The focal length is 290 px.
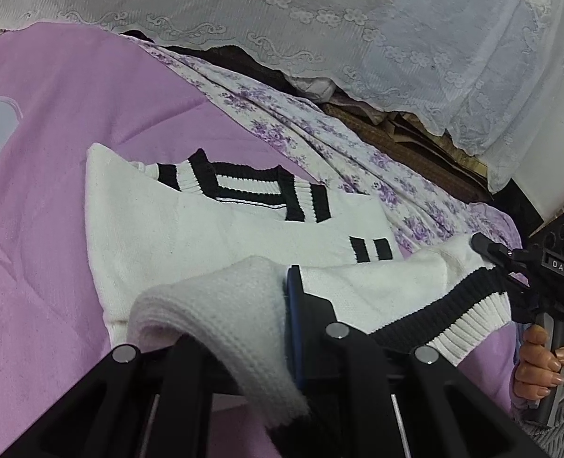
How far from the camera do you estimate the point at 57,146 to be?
0.224 metres

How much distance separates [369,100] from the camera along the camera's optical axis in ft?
2.000

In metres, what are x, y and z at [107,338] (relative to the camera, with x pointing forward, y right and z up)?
(0.164, -0.120, -0.079)

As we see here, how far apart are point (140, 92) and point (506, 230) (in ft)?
3.104

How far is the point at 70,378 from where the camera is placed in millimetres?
131

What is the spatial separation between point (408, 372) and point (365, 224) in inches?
13.27

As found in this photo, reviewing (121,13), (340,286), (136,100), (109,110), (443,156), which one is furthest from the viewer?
(443,156)

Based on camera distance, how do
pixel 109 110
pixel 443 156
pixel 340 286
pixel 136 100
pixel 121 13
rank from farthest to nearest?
1. pixel 443 156
2. pixel 121 13
3. pixel 136 100
4. pixel 109 110
5. pixel 340 286

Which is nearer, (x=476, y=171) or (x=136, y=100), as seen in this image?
(x=136, y=100)

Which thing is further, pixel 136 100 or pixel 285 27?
pixel 285 27

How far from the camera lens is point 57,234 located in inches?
7.12

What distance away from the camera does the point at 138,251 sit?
216mm

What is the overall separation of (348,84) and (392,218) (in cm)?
33.5

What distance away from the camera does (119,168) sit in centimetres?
22.5

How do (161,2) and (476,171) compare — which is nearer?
(161,2)

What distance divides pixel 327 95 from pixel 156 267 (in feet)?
1.863

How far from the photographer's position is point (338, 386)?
0.240ft

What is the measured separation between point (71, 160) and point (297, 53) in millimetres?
516

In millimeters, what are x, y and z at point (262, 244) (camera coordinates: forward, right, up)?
(291, -20, -15)

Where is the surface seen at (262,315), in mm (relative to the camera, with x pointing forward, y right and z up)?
(92, -6, -28)

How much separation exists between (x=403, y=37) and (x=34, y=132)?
69.0cm

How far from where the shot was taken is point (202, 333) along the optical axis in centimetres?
8.1

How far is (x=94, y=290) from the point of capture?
17.6cm
